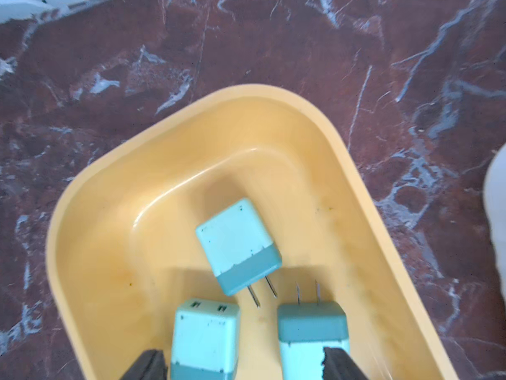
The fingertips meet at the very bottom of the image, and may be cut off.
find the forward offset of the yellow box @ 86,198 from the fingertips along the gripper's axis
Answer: 78 mm.
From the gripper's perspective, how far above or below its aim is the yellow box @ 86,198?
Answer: Up: 20 mm.
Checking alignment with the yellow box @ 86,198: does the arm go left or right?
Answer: Left.
